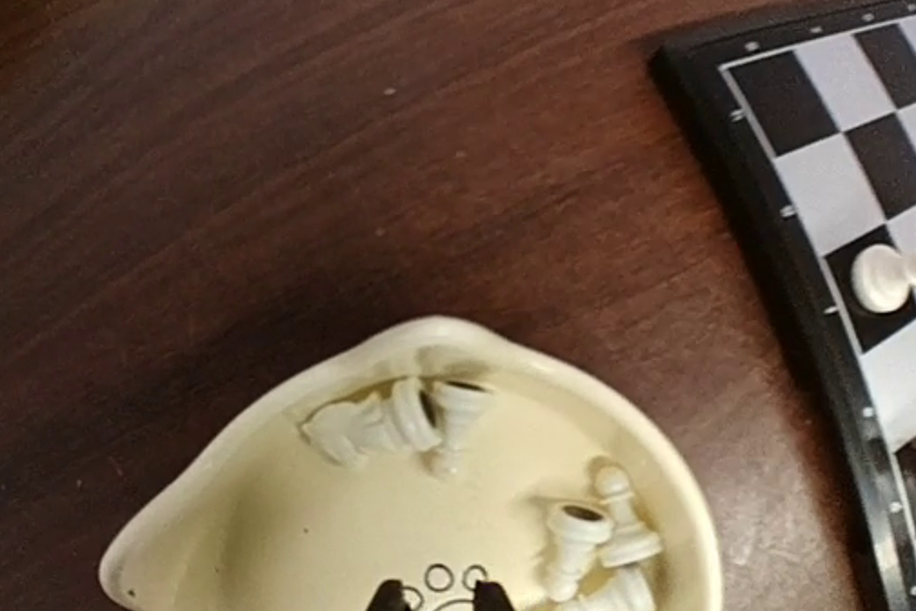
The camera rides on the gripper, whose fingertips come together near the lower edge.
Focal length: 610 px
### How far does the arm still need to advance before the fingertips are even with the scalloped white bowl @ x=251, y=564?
Along the gripper's pointing direction, the scalloped white bowl @ x=251, y=564 lies ahead of the fingertips by 3.7cm.

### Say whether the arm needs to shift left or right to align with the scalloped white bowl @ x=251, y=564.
For alignment with the scalloped white bowl @ x=251, y=564, the direction of travel is left.

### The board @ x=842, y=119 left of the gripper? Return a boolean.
False

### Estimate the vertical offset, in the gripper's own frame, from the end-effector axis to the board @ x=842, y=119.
The up/down move of the end effector in its own frame that lines it up with the board @ x=842, y=119 is 7.0cm up.

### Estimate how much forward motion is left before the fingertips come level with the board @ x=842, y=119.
Along where the gripper points, the separation between its tips and the board @ x=842, y=119 is 10.8cm.

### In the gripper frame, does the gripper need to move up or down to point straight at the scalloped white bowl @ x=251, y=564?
In the end effector's frame, pointing straight at the scalloped white bowl @ x=251, y=564 requires the gripper to move down.

